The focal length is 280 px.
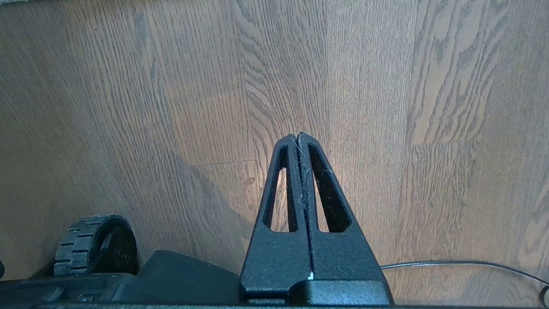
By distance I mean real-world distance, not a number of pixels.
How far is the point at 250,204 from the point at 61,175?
33.9 cm

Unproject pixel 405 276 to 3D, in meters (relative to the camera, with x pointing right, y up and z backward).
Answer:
(0.267, -0.250, -0.572)

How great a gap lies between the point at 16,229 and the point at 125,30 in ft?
1.50

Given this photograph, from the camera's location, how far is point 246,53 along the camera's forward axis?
16.09 inches

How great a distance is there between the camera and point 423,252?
1.800ft

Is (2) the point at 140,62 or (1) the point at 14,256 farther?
(1) the point at 14,256

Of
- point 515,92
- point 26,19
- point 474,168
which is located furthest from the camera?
point 474,168

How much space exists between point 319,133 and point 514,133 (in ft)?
1.05

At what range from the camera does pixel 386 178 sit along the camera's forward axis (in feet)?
1.59

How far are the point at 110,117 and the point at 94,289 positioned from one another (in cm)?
25.4

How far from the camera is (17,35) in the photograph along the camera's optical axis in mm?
401

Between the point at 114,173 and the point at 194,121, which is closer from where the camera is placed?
the point at 194,121

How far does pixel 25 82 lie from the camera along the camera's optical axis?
1.407ft

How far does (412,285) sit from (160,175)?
0.55 m

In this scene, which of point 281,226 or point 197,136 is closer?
point 197,136

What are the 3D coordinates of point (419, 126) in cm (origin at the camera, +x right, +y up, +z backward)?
(23.1, 4.4, -44.7)

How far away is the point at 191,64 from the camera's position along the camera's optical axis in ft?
1.37

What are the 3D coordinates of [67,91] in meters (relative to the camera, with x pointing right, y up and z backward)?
(-0.323, 0.099, -0.433)

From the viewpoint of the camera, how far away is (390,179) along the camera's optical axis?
484mm

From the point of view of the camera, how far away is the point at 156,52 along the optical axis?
41.0cm

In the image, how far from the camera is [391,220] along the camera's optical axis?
0.52 m

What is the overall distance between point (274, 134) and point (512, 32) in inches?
14.57

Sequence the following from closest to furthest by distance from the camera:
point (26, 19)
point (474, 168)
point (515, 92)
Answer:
point (26, 19)
point (515, 92)
point (474, 168)
